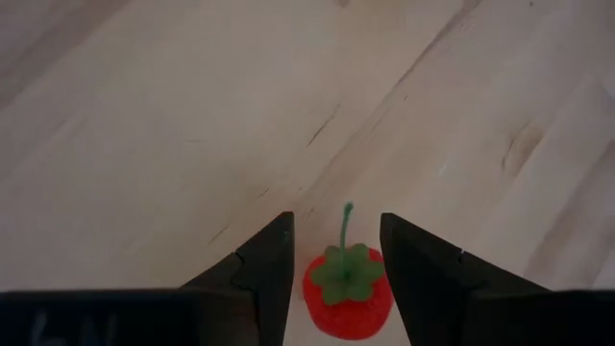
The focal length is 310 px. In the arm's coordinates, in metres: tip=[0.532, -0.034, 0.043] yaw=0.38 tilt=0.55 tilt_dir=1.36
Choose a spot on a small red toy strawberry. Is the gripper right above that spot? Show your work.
Small red toy strawberry: at (348, 292)
Spot straight below the gripper: (302, 224)
Offset right in the picture ≈ 0.007 m
Offset up in the picture ≈ -0.025 m
Picture right, in the arm's axes = (cos(yaw), sin(yaw)) = (cos(0.38), sin(0.38)) = (0.929, 0.371)
Picture up, in the arm's axes = (-sin(yaw), cos(yaw)) = (-0.371, 0.929)
Move = offset right · picture right + offset up · picture up = 0.007 · (0.929, 0.371) + (-0.025) · (-0.371, 0.929) = (0.016, -0.021) m
Target = tip + move = (0.532, -0.034) + (0.016, -0.021) = (0.548, -0.055) m
Length of the move = √(0.016² + (-0.021)²) = 0.026 m
Lined up (within 0.02 m)? 0.026 ≥ 0.02, so no
